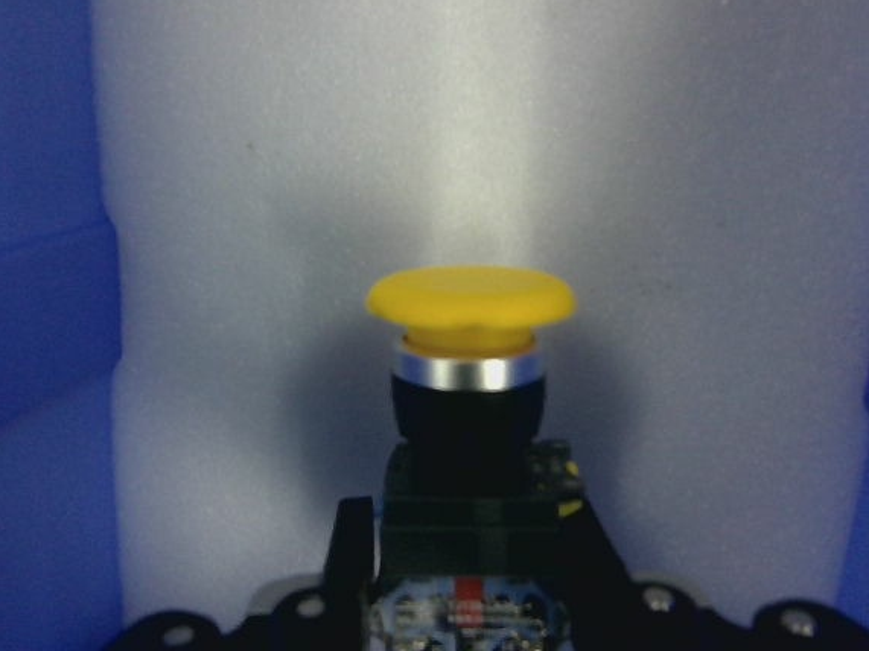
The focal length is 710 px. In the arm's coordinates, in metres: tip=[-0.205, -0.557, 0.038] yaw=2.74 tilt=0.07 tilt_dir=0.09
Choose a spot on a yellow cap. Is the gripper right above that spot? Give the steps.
Yellow cap: at (457, 309)
Going straight down, the gripper lands at: (462, 503)
Offset right in the picture ≈ -0.001 m
Offset up in the picture ≈ 0.055 m
Picture right, in the arm's axes = (cos(yaw), sin(yaw)) = (cos(2.74), sin(2.74)) = (-0.920, 0.391)
Picture up, in the arm's axes = (-sin(yaw), cos(yaw)) = (-0.391, -0.920)
Move = offset right · picture right + offset up · picture up = -0.001 · (-0.920, 0.391) + 0.055 · (-0.391, -0.920) = (-0.021, -0.051) m
Target = tip + move = (-0.205, -0.557) + (-0.021, -0.051) = (-0.226, -0.608) m
Length of the move = √((-0.021)² + (-0.051)²) = 0.055 m
Lined up (within 0.02 m)? 0.055 ≥ 0.02, so no
